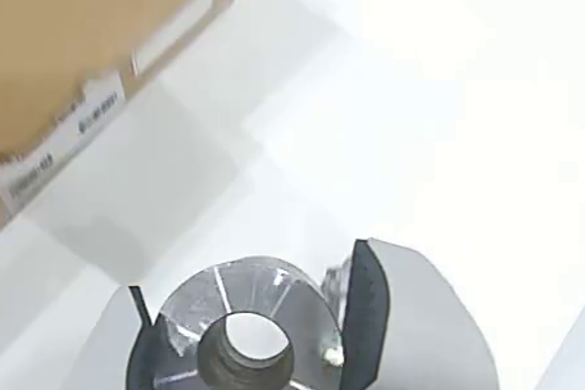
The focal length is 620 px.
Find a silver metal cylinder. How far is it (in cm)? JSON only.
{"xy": [291, 389], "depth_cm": 11.1}
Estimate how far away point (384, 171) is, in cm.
38.8
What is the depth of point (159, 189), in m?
0.380
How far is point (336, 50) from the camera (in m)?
0.412
